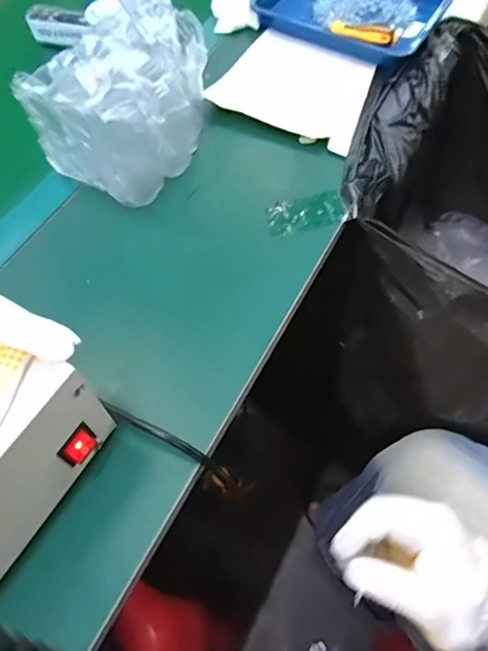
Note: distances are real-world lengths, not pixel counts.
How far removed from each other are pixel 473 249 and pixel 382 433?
15.98 inches

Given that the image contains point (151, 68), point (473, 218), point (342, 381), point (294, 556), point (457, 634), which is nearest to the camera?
point (457, 634)

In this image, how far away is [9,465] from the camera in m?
0.411

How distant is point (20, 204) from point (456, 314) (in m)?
0.460

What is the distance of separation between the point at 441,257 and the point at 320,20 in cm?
37.6

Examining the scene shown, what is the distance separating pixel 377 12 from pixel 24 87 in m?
0.467

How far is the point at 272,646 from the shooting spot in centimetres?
92.8

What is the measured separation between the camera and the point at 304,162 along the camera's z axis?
51.0 cm

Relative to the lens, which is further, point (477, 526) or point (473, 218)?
point (473, 218)

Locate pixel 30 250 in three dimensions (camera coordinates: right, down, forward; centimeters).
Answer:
(-20.2, -7.1, 47.0)

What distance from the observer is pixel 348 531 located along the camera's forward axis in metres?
0.376

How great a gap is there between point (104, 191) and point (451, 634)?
470 millimetres

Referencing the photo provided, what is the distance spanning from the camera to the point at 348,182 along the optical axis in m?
0.488

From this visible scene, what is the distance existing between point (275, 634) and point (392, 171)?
0.867 m

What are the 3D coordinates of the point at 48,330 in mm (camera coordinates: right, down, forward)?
(-121, 3, 306)

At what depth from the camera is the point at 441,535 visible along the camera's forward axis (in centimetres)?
37.2

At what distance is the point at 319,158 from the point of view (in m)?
0.510

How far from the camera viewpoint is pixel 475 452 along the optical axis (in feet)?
1.724

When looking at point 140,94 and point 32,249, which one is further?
point 32,249

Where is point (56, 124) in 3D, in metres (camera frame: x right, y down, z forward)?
(-0.167, -0.178, 0.441)

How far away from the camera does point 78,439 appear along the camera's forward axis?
327 millimetres

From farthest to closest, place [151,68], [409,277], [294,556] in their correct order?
[294,556]
[409,277]
[151,68]

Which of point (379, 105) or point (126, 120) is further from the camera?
point (379, 105)
